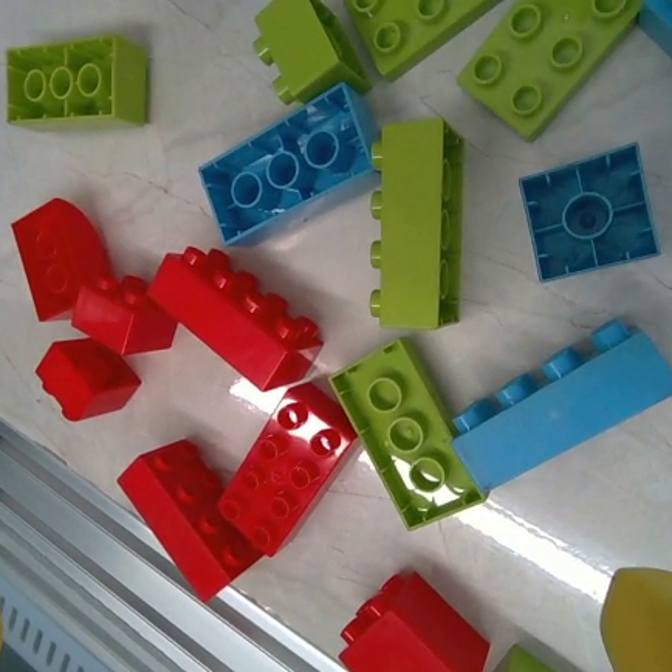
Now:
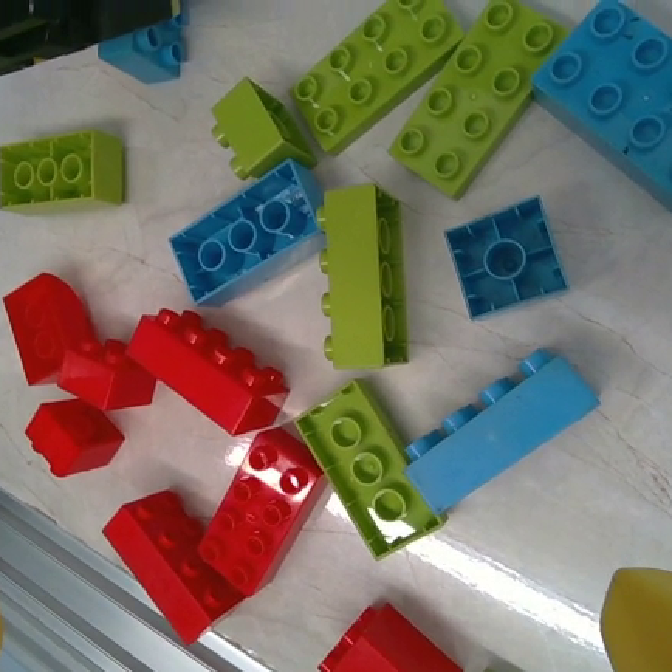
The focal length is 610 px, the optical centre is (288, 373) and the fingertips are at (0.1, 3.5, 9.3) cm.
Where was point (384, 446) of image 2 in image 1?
[426, 412]
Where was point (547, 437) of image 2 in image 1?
[616, 420]
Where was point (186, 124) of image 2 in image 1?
[220, 34]
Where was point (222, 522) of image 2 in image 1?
[245, 480]
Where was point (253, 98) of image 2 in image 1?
[306, 7]
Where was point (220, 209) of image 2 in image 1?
[259, 138]
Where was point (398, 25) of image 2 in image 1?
out of view
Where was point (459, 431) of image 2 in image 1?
[517, 405]
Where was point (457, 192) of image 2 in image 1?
[533, 133]
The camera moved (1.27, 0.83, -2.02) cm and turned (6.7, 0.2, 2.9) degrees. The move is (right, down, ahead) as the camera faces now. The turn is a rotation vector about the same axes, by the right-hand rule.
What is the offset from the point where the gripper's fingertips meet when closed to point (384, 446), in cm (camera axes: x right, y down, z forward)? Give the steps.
In image 1: (426, 412)
Lens distortion: small
Without the rotation = (426, 412) rotated by (-6.7, -0.2, -2.9) degrees = (429, 477)
Shift in x = 429 - 384 = 45 px
Pixels from centre = 429 - 288 = 141 px
Depth = (focal length * move right - pixels from centre * move ahead) / shift = (610 * 1.27 - 141 * (-2.02)) / 45 = (774.7 - (-284.82)) / 45 = 1059.52 / 45 = 23.5 cm
Right of the camera = (x - centre x) * depth / focal length = (384 - 288) * 23.5 / 610 = 3.7 cm
Down from the camera = (y - centre y) * depth / focal length = (446 - 373) * 23.5 / 610 = 2.8 cm
Offset = (right, down, depth) - fingertips = (3.7, 2.8, 23.5) - (0.1, 3.5, 9.3) = (3.6, -0.7, 14.2) cm
Would the fingertips close on that exact spot? no
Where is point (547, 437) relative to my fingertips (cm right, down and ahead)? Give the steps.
In image 1: (616, 420)
Lens distortion: small
Without the rotation = (616, 420) rotated by (-6.7, -0.2, -2.9) degrees = (622, 476)
Shift in x = 622 - 547 = 75 px
Pixels from centre = 622 - 288 = 334 px
Depth = (focal length * move right - pixels from centre * move ahead) / shift = (610 * 1.27 - 334 * (-2.02)) / 75 = (774.7 - (-674.68)) / 75 = 1449.38 / 75 = 19.3 cm
Right of the camera = (x - centre x) * depth / focal length = (547 - 288) * 19.3 / 610 = 8.2 cm
Down from the camera = (y - centre y) * depth / focal length = (437 - 373) * 19.3 / 610 = 2.0 cm
Offset = (right, down, depth) - fingertips = (8.2, 2.0, 19.3) - (0.1, 3.5, 9.3) = (8.1, -1.5, 10.0) cm
Would the fingertips close on that exact spot? no
